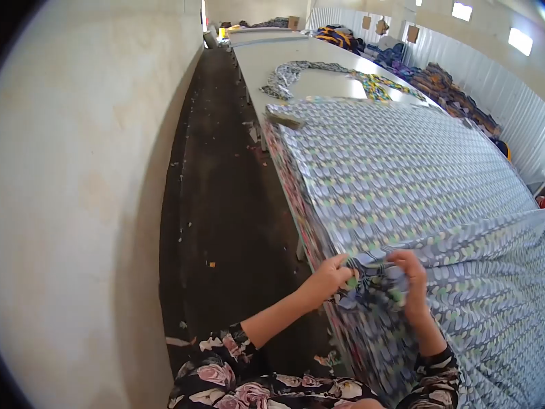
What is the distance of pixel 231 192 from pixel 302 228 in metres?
1.271

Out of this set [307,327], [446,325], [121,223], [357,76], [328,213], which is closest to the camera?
[446,325]

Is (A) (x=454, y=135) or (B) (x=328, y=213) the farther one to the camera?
(A) (x=454, y=135)

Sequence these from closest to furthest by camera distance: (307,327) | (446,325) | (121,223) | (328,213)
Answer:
(446,325) → (328,213) → (121,223) → (307,327)

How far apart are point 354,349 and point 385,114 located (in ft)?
3.680

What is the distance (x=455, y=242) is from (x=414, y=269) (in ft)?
0.768

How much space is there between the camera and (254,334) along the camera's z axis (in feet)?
1.006

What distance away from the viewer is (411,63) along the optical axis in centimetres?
343.9

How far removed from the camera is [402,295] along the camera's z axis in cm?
25.4

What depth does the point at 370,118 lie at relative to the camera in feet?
2.969

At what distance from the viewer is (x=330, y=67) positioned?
5.671ft

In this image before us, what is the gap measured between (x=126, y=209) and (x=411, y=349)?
4.255ft

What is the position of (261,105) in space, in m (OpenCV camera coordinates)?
(-0.078, -0.606, 1.178)

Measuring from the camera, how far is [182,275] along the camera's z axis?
1303 mm

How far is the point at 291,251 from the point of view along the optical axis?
1.436 metres

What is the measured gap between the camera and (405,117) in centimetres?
96.1

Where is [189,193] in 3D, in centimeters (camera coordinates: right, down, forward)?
(-74.1, -10.0, 175.5)

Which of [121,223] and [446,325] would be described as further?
[121,223]

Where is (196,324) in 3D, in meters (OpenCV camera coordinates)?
(-0.532, 0.797, 1.173)

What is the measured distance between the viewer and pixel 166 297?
3.676ft

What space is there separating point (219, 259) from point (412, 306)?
1.353 metres

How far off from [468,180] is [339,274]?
92.5 centimetres
